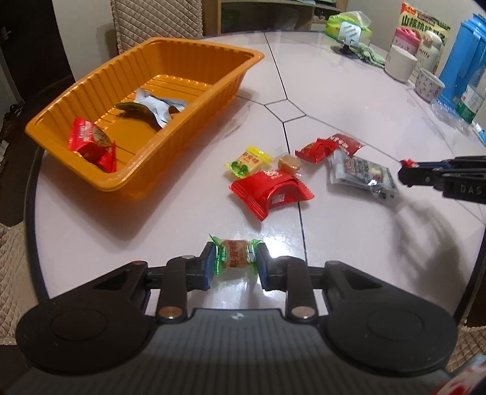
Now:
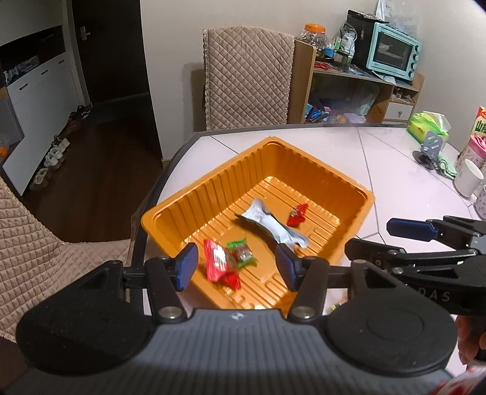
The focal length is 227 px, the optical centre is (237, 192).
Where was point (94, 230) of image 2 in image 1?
hidden
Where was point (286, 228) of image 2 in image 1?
[164, 100]
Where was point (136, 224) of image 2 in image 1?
[36, 151]
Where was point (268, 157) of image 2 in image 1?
[152, 55]
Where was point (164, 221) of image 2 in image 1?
[47, 125]
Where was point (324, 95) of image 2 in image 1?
[243, 28]
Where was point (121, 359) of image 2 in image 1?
on the gripper
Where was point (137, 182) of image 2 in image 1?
hidden
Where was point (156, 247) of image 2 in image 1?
[49, 161]
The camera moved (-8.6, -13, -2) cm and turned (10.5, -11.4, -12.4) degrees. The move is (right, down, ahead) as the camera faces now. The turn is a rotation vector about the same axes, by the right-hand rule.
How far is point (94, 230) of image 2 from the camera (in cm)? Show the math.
In image 1: hidden, so can't triangulate
Depth ~ 116.3 cm
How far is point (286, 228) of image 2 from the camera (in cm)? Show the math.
In image 1: (164, 100)
Lens distortion: too large to triangulate
Depth ~ 31.3 cm
